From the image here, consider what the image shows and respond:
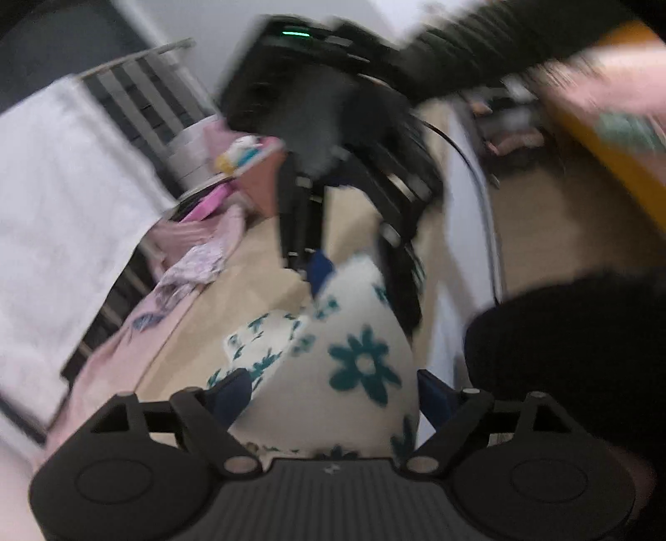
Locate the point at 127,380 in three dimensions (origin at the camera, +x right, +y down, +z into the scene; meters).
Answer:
(-0.397, 0.153, 0.490)

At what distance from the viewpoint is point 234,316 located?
0.427m

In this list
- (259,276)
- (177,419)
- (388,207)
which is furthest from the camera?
(259,276)

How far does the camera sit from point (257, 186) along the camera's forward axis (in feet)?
2.300

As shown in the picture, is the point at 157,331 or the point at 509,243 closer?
the point at 157,331

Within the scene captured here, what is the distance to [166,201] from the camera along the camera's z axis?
83.7cm

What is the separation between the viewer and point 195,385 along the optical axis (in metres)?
0.346

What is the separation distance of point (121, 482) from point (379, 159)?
0.560 feet

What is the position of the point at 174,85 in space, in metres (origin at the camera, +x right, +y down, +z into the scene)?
(-0.690, -0.939, 0.973)

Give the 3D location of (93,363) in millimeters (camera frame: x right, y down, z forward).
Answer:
(-622, 161, 618)

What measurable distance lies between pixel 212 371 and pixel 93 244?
2.089 ft

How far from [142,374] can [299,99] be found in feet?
1.762

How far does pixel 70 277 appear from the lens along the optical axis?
60.2 centimetres

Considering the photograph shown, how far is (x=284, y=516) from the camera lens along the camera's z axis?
47 mm

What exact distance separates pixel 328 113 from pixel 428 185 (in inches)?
3.25

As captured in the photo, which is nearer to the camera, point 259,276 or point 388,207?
point 388,207

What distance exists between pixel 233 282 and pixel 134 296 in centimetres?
51.2

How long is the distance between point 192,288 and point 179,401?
1.966ft

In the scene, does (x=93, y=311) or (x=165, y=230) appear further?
(x=165, y=230)

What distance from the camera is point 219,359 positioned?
1.173ft

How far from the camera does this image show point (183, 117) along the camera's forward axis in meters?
1.000

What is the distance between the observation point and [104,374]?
0.516m

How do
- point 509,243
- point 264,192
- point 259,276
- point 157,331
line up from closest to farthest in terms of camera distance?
1. point 259,276
2. point 157,331
3. point 264,192
4. point 509,243
